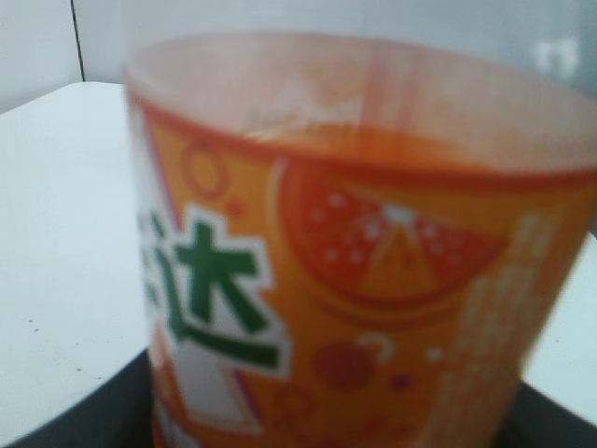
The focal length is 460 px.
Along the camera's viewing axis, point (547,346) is 23.3 centimeters out.
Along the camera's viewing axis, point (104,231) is 30.6 centimeters out.
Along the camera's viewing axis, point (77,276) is 26.2 centimeters out.
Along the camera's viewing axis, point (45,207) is 32.8 centimeters out.
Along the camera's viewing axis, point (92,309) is 23.8 centimeters out.
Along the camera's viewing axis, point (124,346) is 21.7 centimeters out.
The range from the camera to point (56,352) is 21.2 centimeters.
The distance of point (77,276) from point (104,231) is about 5.0 centimeters.
